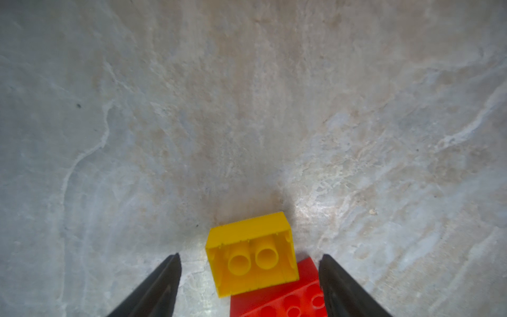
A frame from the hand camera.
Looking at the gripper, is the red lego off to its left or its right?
right
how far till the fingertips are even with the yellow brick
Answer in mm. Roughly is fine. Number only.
9
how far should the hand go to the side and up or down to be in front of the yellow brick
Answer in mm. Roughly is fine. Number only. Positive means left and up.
[-1, 2]
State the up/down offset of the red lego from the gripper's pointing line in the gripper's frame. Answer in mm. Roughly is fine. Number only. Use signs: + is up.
-31
